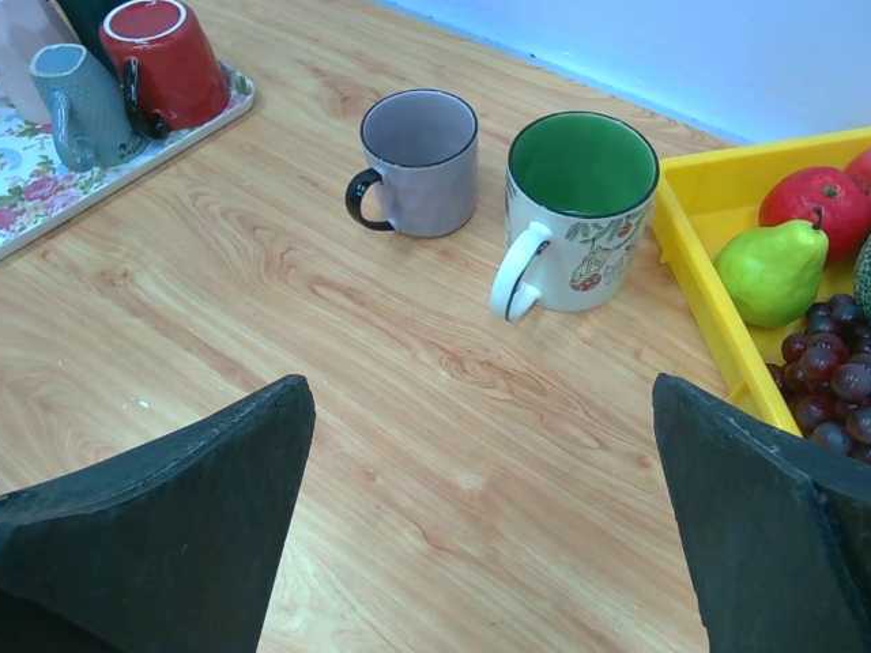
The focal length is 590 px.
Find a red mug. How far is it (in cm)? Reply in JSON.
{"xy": [154, 40], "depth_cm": 49.9}
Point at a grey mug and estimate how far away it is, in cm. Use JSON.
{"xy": [97, 142], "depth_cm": 51.2}
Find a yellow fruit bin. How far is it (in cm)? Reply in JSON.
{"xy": [715, 184], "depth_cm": 47.9}
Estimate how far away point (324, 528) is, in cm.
37.1
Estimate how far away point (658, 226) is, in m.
0.47
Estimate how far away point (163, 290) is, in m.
0.47
